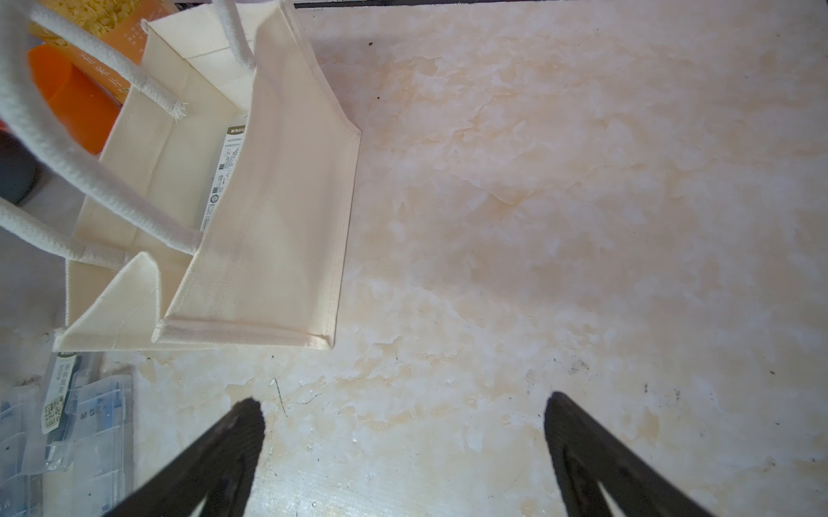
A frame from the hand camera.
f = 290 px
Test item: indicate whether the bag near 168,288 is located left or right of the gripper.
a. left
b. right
a

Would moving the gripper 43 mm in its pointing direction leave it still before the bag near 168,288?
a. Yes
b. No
a

